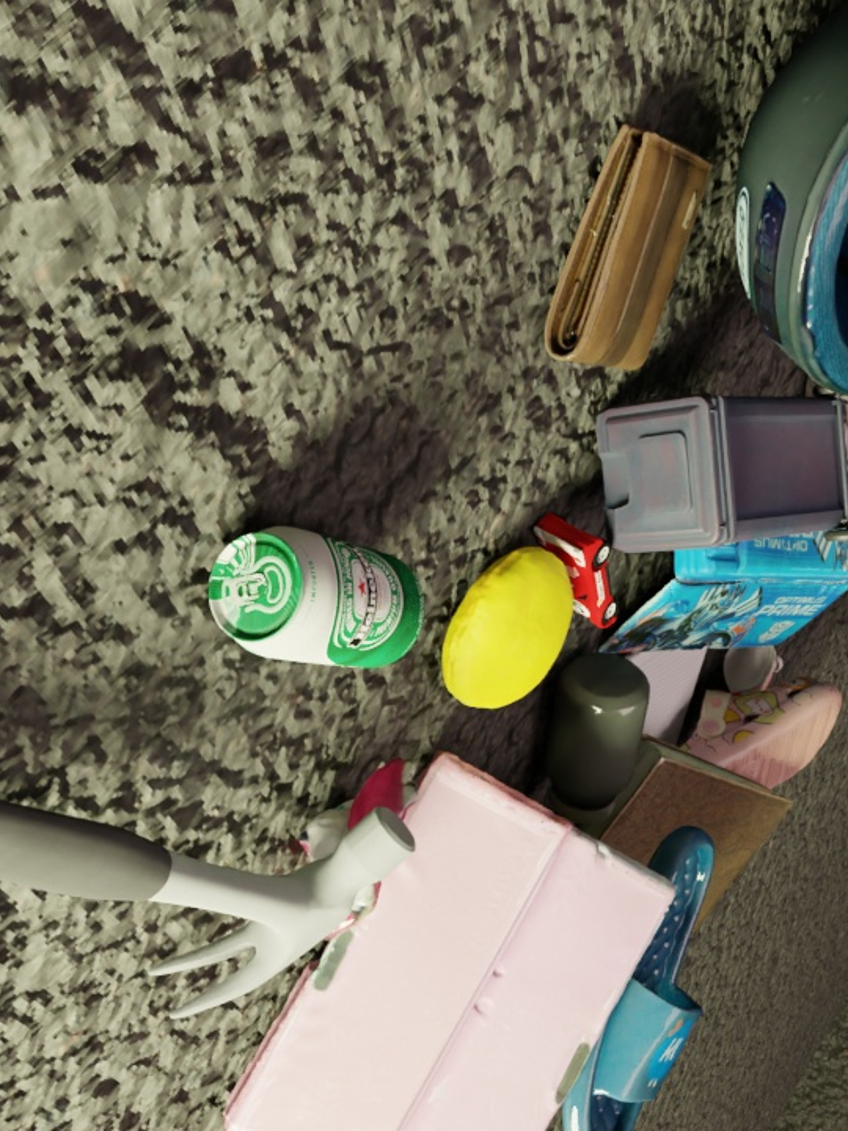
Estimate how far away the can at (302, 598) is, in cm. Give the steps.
Opposite edges: (206, 584), (423, 611)
True span ≈ 9.2 cm
Span in pixels = √((423 - 206)² + (611 - 584)²) = 219 px
Focal length ≈ 1440 px
Depth = focal length · true span / span in pixels = 1440 · 9.2 / 219 = 60.5 cm
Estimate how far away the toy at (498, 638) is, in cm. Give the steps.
Opposite edges: (547, 550), (469, 707)
True span ≈ 9.5 cm
Span in pixels = √((547 - 469)² + (707 - 550)²) = 175 px
Depth = focal length · true span / span in pixels = 1440 · 9.5 / 175 = 78.2 cm
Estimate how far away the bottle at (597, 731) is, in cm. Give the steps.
Opposite edges: (608, 653), (578, 825)
True span ≈ 11.3 cm
Span in pixels = √((608 - 578)² + (825 - 653)²) = 175 px
Depth = focal length · true span / span in pixels = 1440 · 11.3 / 175 = 93.0 cm
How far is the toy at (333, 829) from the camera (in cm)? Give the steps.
Opposite edges: (304, 855), (417, 766)
True span ≈ 7.2 cm
Span in pixels = √((417 - 304)² + (855 - 766)²) = 144 px
Depth = focal length · true span / span in pixels = 1440 · 7.2 / 144 = 72.0 cm
